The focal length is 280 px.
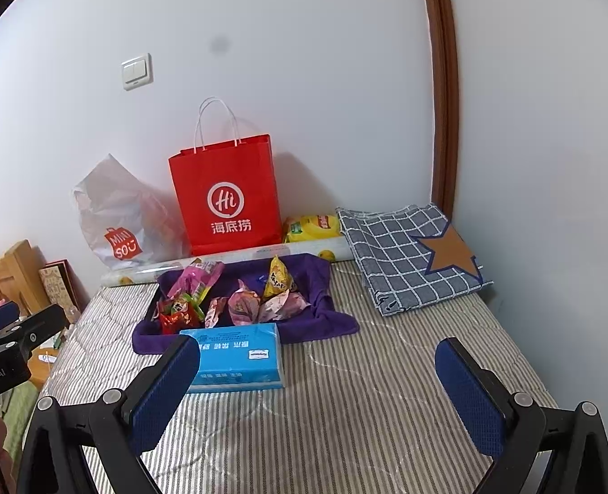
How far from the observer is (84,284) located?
0.784 meters

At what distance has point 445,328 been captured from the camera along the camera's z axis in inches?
16.39

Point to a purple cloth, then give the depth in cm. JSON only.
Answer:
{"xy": [335, 322], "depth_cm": 43.2}

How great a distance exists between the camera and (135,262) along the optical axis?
1.971ft

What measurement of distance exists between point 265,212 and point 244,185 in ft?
0.258

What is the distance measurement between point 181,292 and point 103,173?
31.8 centimetres

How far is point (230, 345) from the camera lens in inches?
13.95

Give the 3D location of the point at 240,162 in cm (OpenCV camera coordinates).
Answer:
(-13.4, -17.6, 54.9)

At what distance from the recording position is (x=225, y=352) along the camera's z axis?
0.343 m

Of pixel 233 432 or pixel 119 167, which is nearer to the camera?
pixel 233 432

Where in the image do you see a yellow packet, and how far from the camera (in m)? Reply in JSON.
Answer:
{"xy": [277, 282], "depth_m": 0.479}

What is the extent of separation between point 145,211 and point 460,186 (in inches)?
31.69

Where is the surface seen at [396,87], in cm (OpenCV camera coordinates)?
(23.5, -42.1, 61.3)

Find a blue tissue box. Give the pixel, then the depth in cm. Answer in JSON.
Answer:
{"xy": [238, 358], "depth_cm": 33.6}

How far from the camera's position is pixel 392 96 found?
62.5 centimetres

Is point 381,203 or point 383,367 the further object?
point 381,203

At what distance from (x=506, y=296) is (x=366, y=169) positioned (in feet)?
1.588

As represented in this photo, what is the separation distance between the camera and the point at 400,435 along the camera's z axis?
27.0 centimetres

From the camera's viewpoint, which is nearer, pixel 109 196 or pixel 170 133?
pixel 109 196

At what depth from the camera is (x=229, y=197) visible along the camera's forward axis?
0.589 metres
